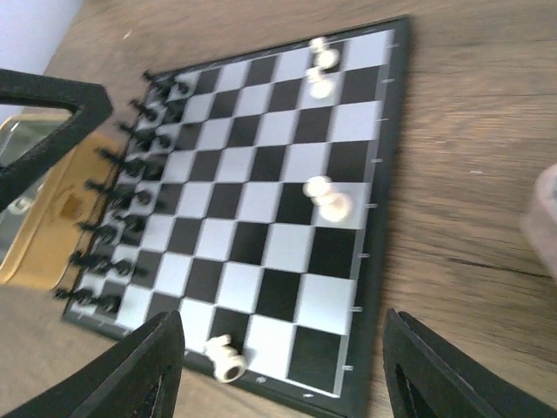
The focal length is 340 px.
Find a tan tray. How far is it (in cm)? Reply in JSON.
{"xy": [36, 261], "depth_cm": 33.6}
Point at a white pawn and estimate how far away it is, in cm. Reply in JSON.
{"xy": [229, 363], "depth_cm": 20.6}
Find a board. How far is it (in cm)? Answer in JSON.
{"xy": [235, 252], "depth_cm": 24.8}
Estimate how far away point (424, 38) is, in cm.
25.8
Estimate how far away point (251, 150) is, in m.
0.28
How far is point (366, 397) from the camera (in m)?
0.18
